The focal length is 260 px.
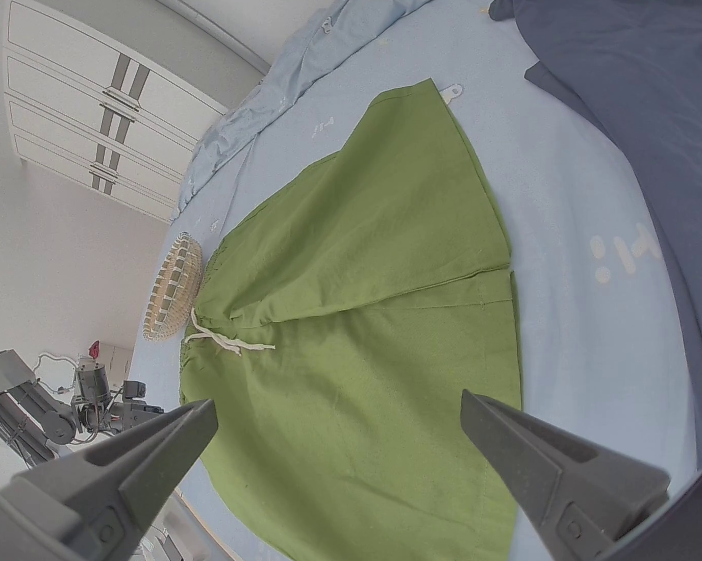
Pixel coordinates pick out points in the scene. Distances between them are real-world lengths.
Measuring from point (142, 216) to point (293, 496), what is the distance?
274.9 cm

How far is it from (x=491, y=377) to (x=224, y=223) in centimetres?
61.0

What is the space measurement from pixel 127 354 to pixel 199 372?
3075mm

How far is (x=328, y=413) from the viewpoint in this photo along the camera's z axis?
22.0 centimetres

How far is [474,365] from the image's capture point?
0.162 meters

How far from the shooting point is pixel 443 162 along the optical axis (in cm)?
23.1

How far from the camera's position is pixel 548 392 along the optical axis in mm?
133

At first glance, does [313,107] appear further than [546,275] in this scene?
Yes

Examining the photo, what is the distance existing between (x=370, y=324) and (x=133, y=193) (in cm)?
243.8

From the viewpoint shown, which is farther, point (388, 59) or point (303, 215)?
point (388, 59)

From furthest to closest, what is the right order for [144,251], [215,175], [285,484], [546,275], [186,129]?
1. [144,251]
2. [186,129]
3. [215,175]
4. [285,484]
5. [546,275]

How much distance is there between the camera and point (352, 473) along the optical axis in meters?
0.187

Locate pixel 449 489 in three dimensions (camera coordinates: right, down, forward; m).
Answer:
(0.066, 0.136, 0.142)

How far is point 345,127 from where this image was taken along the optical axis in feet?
1.225

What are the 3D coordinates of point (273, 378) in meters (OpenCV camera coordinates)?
(-0.083, 0.107, 0.272)

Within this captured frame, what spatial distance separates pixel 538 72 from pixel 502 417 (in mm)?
306

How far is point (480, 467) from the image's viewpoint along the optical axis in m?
0.137

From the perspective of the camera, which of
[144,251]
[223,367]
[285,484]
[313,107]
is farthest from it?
[144,251]

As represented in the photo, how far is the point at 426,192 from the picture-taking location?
22.9cm

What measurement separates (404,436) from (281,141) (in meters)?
0.580

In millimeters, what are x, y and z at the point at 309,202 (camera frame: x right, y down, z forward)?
(-49, -92, 303)

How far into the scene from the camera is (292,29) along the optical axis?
3.657 ft

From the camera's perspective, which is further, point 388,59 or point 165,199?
point 165,199
